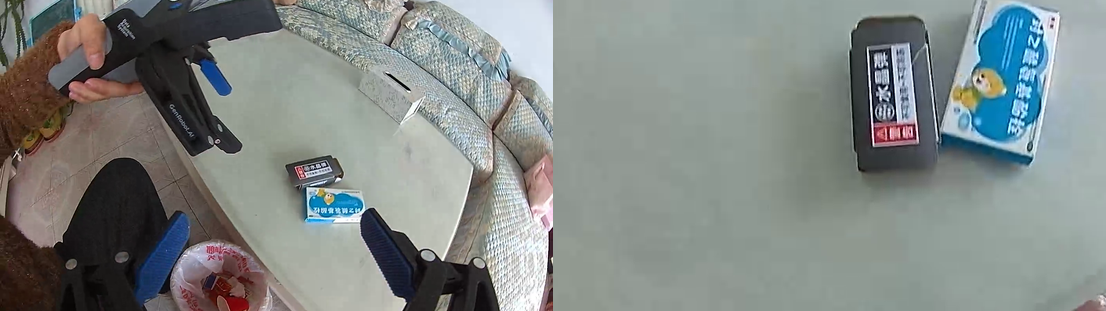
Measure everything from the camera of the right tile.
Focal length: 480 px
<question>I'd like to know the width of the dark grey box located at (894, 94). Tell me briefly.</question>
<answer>The dark grey box located at (894, 94): about 0.053 m.</answer>
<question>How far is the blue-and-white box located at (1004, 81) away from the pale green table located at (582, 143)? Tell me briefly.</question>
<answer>approx 0.319 m</answer>
